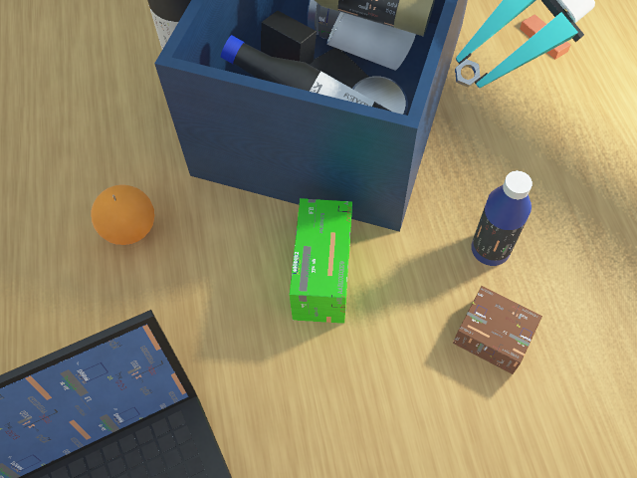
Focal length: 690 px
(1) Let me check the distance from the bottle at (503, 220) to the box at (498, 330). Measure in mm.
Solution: 129 mm
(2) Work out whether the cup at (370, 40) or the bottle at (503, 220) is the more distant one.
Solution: The cup
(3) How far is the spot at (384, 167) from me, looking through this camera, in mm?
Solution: 805 mm
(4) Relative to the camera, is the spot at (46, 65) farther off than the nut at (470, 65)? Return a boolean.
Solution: True
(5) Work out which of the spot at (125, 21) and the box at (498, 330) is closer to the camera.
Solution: The box at (498, 330)
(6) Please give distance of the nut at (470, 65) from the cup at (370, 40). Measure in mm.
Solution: 215 mm
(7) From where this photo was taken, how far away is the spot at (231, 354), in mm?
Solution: 841 mm
